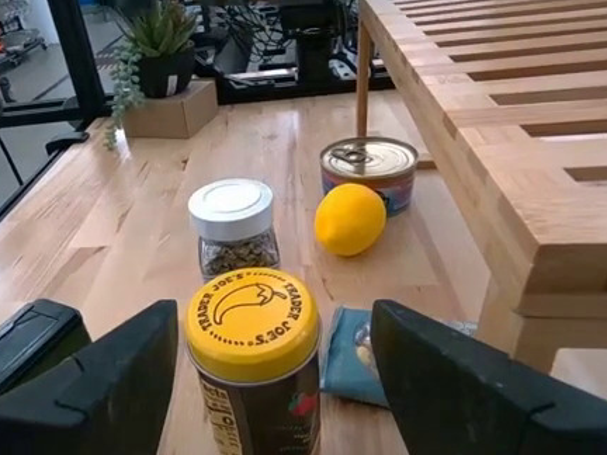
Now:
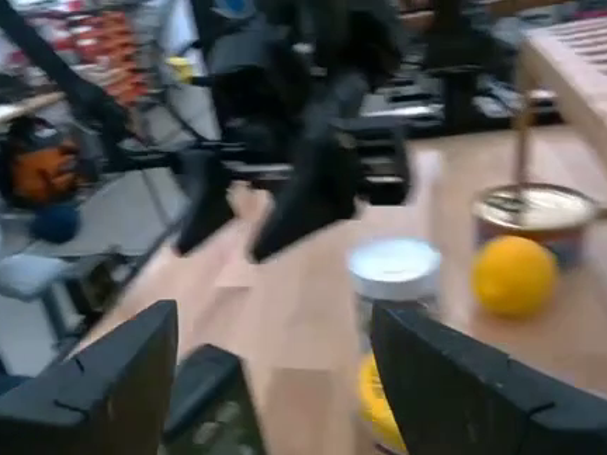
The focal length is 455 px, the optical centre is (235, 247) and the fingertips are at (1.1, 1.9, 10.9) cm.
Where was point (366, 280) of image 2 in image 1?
[207, 222]
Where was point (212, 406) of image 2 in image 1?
[45, 364]
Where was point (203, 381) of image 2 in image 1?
[34, 337]
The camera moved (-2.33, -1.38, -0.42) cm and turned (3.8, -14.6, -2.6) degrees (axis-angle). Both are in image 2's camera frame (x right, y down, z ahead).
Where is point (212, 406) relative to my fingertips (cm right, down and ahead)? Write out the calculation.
In image 1: (45, 364)
Lens distortion: small
Corrected for the turn = (45, 364) rotated by (-3.8, 14.6, 2.6) degrees = (163, 382)
Shift in x = 163 - 212 = -49 px
Pixels from centre = 163 - 235 = -72 px
Depth = (focal length × move right - pixels from centre × move ahead) / shift = (455 × (-2.33) - (-72) × (-0.42)) / (-49) = (-1060.15 - 30.24) / (-49) = -1090.39 / (-49) = 22.3 cm
Right of the camera = (x - centre x) × depth / focal length = (212 - 235) × 22.3 / 455 = -1.1 cm
Down from the camera = (y - centre y) × depth / focal length = (406 - 247) × 22.3 / 455 = 7.8 cm
From the fingertips = (right, down, depth) - fingertips = (-1.1, 7.8, 22.3) - (1.1, 1.9, 10.9) = (-2.2, 5.9, 11.4) cm
Between the fingers? no
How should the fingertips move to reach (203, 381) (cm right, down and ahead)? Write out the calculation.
In image 1: (34, 337)
Lens distortion: small
Corrected for the turn = (34, 337) rotated by (-3.8, 14.6, 2.6) degrees = (155, 355)
Shift in x = 155 - 203 = -48 px
Pixels from centre = 155 - 235 = -80 px
Depth = (focal length × move right - pixels from centre × move ahead) / shift = (455 × (-2.33) - (-80) × (-0.42)) / (-48) = (-1060.15 - 33.6) / (-48) = -1093.75 / (-48) = 22.8 cm
Right of the camera = (x - centre x) × depth / focal length = (203 - 235) × 22.8 / 455 = -1.6 cm
Down from the camera = (y - centre y) × depth / focal length = (381 - 247) × 22.8 / 455 = 6.7 cm
From the fingertips = (right, down, depth) - fingertips = (-1.6, 6.7, 22.8) - (1.1, 1.9, 10.9) = (-2.7, 4.8, 11.9) cm
Between the fingers? no
